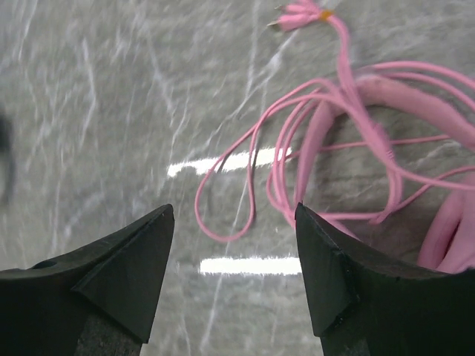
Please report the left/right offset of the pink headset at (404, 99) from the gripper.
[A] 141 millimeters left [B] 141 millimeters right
B
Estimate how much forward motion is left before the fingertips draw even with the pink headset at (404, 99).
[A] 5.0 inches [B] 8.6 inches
A
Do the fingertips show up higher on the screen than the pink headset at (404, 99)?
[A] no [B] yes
A
